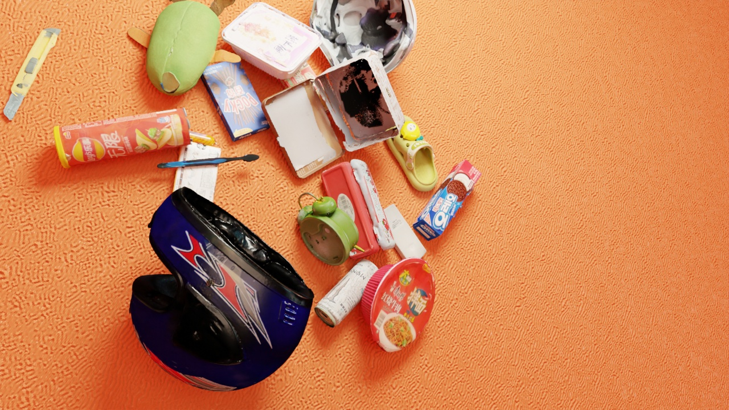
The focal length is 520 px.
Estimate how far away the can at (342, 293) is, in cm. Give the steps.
Edge pixels: (376, 265), (321, 320)
Real size ≈ 15.5 cm
Size in the image = √((376 - 321)² + (320 - 265)²) = 78 px
Distance from the camera = focal length × real size / size in the image = 520 × 15.5 / 78 = 103.3 cm
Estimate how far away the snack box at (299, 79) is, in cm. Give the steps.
Edge pixels: (298, 71), (327, 111)
Real size ≈ 10.7 cm
Size in the image = √((327 - 298)² + (111 - 71)²) = 49 px
Distance from the camera = focal length × real size / size in the image = 520 × 10.7 / 49 = 113.6 cm
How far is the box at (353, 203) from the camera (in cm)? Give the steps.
Edge pixels: (339, 163), (374, 253)
Real size ≈ 20.5 cm
Size in the image = √((374 - 339)² + (253 - 163)²) = 97 px
Distance from the camera = focal length × real size / size in the image = 520 × 20.5 / 97 = 109.9 cm
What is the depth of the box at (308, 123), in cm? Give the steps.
Edge pixels: (276, 140), (392, 88)
Real size ≈ 26.3 cm
Size in the image = √((392 - 276)² + (140 - 88)²) = 127 px
Distance from the camera = focal length × real size / size in the image = 520 × 26.3 / 127 = 107.7 cm
